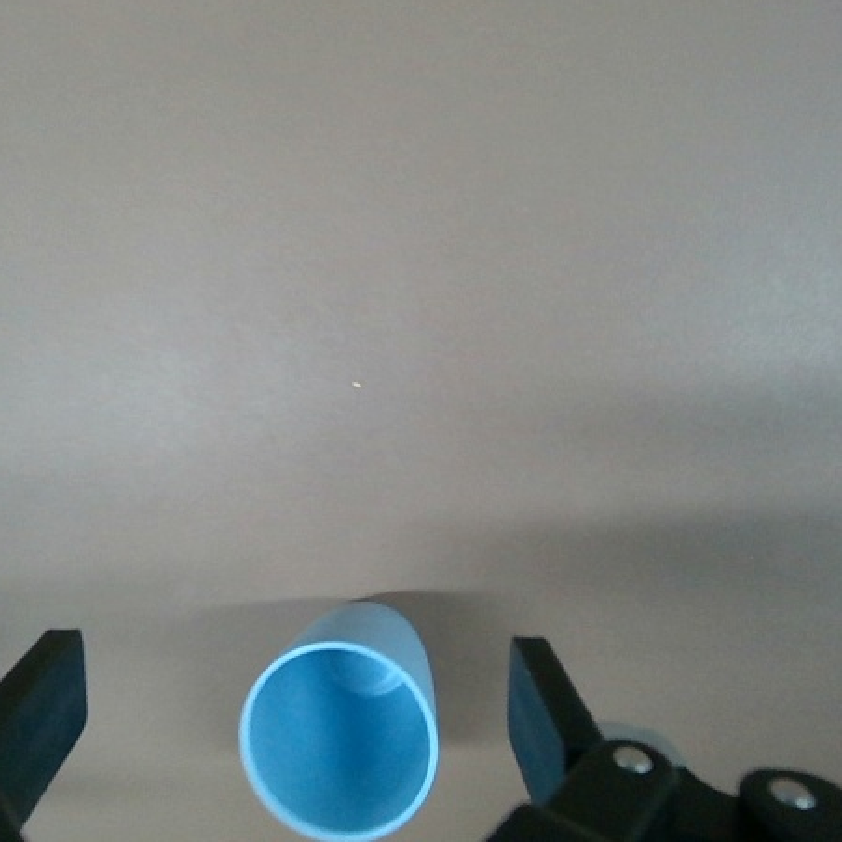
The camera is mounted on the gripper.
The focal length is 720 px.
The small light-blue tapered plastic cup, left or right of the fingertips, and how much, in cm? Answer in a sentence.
The lateral move that lines the hand up with the small light-blue tapered plastic cup is 0.8cm to the right.

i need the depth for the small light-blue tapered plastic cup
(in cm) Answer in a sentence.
The small light-blue tapered plastic cup sits 36.2cm from the camera.

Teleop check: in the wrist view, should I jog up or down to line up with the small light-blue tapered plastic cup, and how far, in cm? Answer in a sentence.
In gripper coordinates, the vertical delta from the gripper's pointing axis to the small light-blue tapered plastic cup is 11.3cm down.

